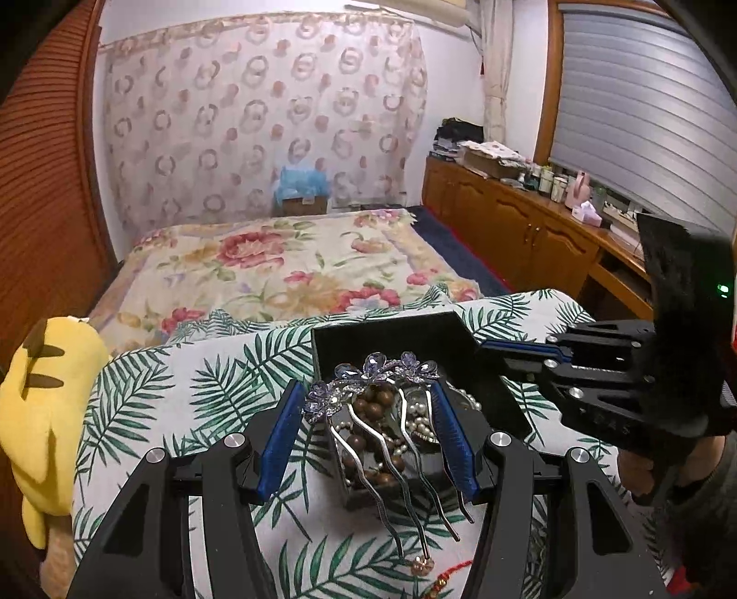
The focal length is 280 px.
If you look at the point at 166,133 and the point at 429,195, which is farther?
the point at 429,195

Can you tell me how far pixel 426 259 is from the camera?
1.055 metres

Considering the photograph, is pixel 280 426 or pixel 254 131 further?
pixel 254 131

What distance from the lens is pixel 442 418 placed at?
0.323 feet

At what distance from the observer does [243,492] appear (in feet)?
0.201

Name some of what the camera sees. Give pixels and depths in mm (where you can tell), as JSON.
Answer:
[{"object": "yellow plush toy", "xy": [42, 406]}, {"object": "black jewelry box", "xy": [396, 332], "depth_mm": 235}, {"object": "floral bed", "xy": [277, 267], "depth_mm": 917}, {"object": "gold charm", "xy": [438, 576]}, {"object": "silver hair comb", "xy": [378, 373], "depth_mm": 127}]

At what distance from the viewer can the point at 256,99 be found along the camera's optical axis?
1.336 m

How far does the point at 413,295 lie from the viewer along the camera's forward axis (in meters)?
0.843

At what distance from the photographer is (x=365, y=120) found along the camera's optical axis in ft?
5.440

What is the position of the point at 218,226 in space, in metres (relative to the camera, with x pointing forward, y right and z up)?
(1.143, -0.697, 0.407)

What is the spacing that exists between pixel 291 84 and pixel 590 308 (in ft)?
7.437

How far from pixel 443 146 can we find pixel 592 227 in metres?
1.305

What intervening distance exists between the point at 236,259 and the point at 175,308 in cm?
32.4

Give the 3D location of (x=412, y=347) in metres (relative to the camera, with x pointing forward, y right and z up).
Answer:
(0.248, 0.040, -0.030)

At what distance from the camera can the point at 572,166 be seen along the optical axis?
1.289 m

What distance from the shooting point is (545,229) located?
47.38 inches

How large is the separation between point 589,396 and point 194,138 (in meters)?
2.095

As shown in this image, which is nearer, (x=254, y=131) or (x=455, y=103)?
(x=254, y=131)
